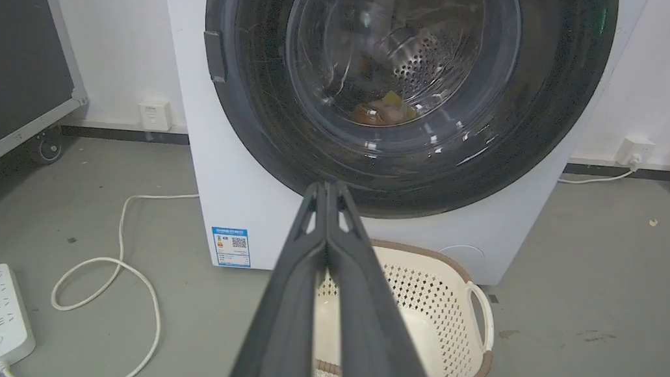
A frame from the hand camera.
1. Report the depth value at pixel (169,207). I need it in millimetres.
~866 millimetres
2. Where along the depth axis is pixel (314,15), counting from the camera (millimetres)?
~414 millimetres
3. Next, the distance between pixel (375,30) and pixel (249,84). I need it in millimetres.
~194 millimetres
4. Using depth, how far is pixel (169,207) from pixel (397,134) (millimetres)?
~669 millimetres
5. Verify: pixel (397,134) has smaller depth from the camera than pixel (249,84). Yes or no?
No
6. For this image, is pixel (375,30) less than 200 millimetres away from the camera? Yes or no?
No
7. I'd like to know the distance between pixel (457,145) and pixel (29,248). I need it in millimetres.
~958 millimetres
